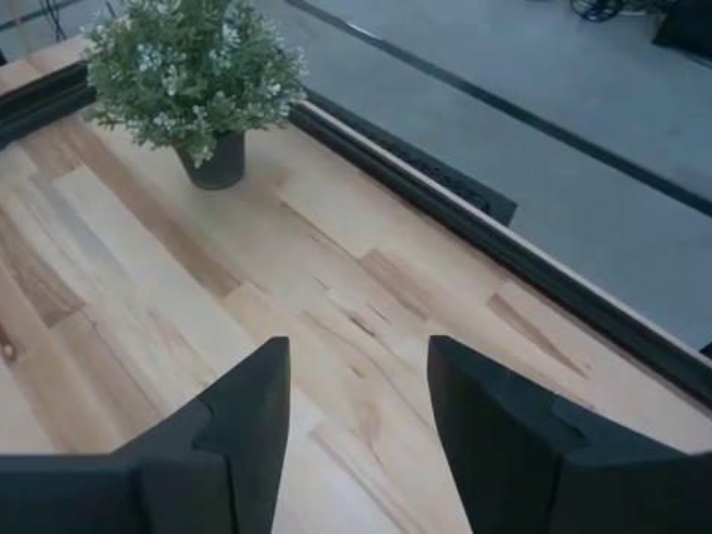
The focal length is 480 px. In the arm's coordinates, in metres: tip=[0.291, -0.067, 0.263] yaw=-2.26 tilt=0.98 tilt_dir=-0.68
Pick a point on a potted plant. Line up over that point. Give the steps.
Potted plant: pixel (195, 71)
Spot straight below the gripper: (331, 528)
Error right in the picture ~ -0.110 m
Error up in the picture ~ 0.313 m
Picture right, in the arm's axes = (cos(yaw), sin(yaw)) = (cos(-2.26), sin(-2.26)) = (-0.636, -0.772)
Picture up, in the arm's axes = (-sin(yaw), cos(yaw)) = (0.772, -0.636)
Move = error right * picture right + error up * picture up = -0.110 * (-0.636, -0.772) + 0.313 * (0.772, -0.636) = (0.312, -0.114) m
New position = tip + move = (0.291, -0.067) + (0.312, -0.114) = (0.603, -0.181) m
Distance to move = sqrt(0.312**2 + (-0.114)**2) = 0.332 m
Lined up before moving (within 0.02 m)? 0.332 >= 0.02, so no
